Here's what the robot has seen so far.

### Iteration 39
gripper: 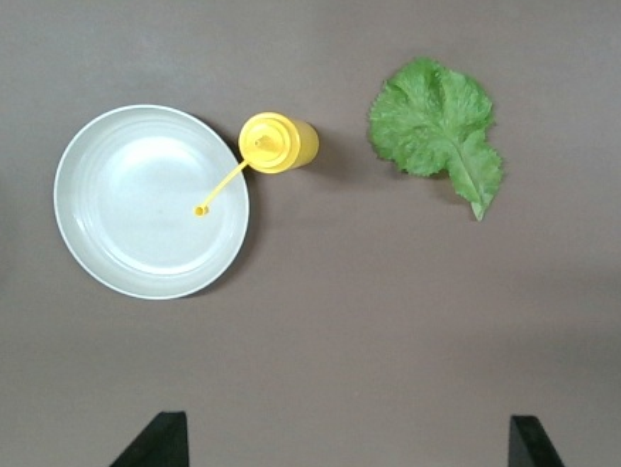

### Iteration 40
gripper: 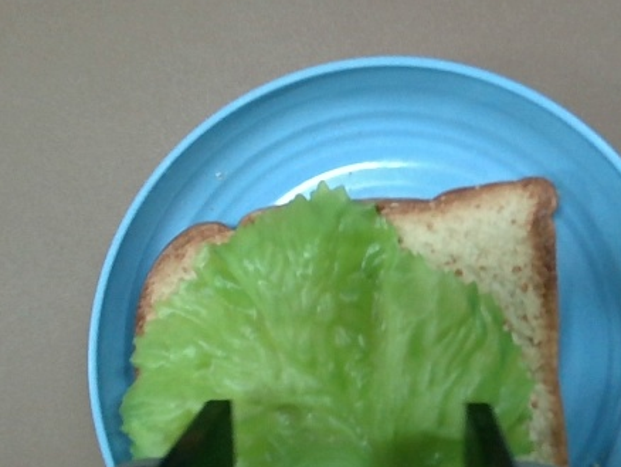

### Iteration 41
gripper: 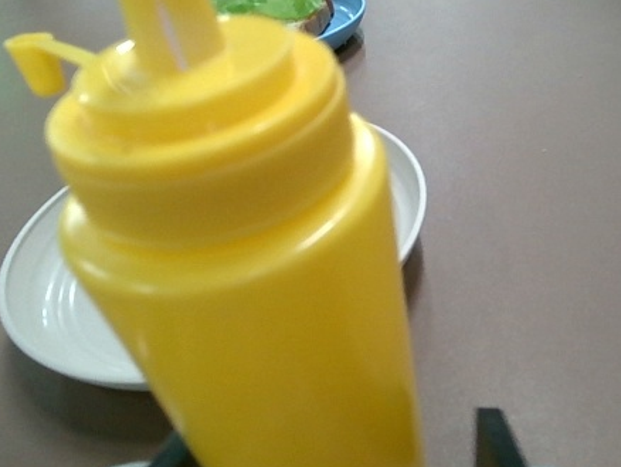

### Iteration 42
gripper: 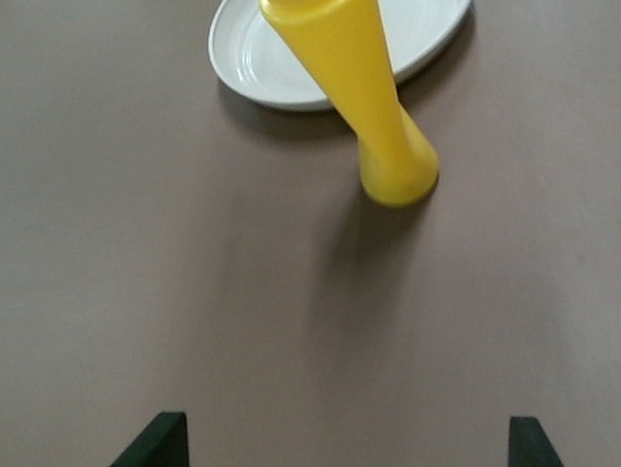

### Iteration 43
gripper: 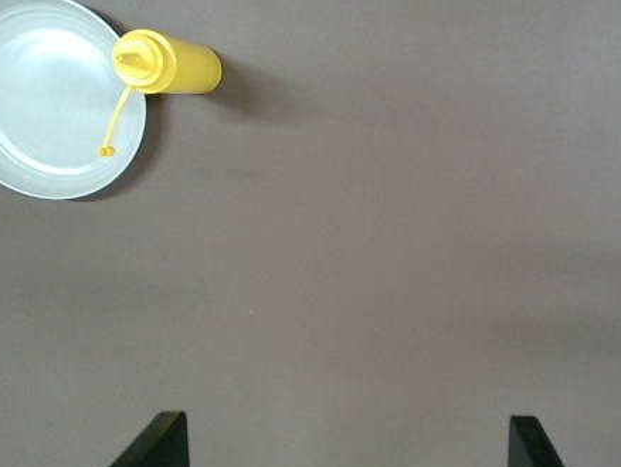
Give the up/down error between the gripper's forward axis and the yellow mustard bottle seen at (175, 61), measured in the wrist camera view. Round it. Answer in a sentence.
Looking through the wrist camera, the vertical separation between the gripper's forward line and the yellow mustard bottle seen at (175, 61) is 6 inches up.
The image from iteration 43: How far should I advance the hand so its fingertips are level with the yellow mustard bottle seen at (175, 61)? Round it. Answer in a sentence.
Along the gripper's pointing direction, the yellow mustard bottle seen at (175, 61) lies ahead of the fingertips by 11 inches.
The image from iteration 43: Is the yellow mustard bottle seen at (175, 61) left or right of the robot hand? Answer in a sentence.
To reach the yellow mustard bottle seen at (175, 61), the hand has to go left.
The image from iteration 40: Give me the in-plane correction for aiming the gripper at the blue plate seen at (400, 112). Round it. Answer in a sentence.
In the plane perpendicular to the gripper's axis, the tool must move to align with the blue plate seen at (400, 112) by 1 inch to the right and 4 inches up.
